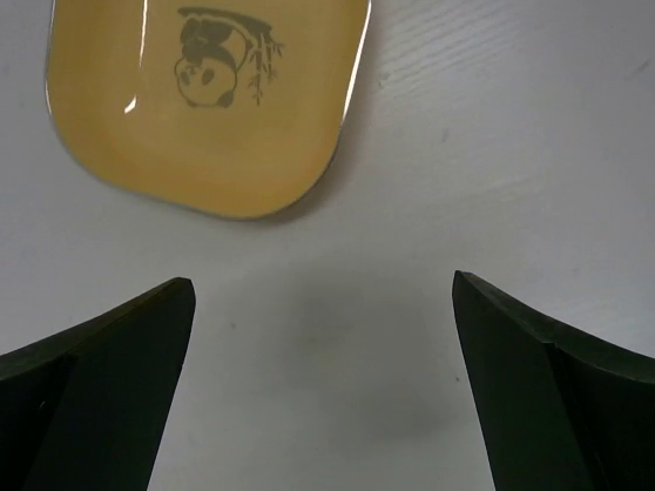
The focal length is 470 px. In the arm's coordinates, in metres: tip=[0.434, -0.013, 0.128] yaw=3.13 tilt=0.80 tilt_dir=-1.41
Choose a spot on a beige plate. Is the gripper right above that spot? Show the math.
Beige plate: at (202, 64)
Going straight down, the gripper lands at: (359, 246)
Offset right in the image ≈ -0.079 m
Offset up in the image ≈ 0.094 m
Image right, in the arm's axes = (cos(yaw), sin(yaw)) = (cos(3.13), sin(3.13)) = (-1.000, 0.012)
Image up, in the arm's axes = (-sin(yaw), cos(yaw)) = (-0.012, -1.000)
Move = offset right × image right + offset up × image up = -0.079 × (-1.000, 0.012) + 0.094 × (-0.012, -1.000) = (0.078, -0.095) m
Goal = tip + move = (0.434, -0.013) + (0.078, -0.095) = (0.512, -0.108) m
Length of the move = √(0.078² + (-0.095)²) = 0.123 m
Lined up (within 0.02 m)? 0.123 ≥ 0.02, so no
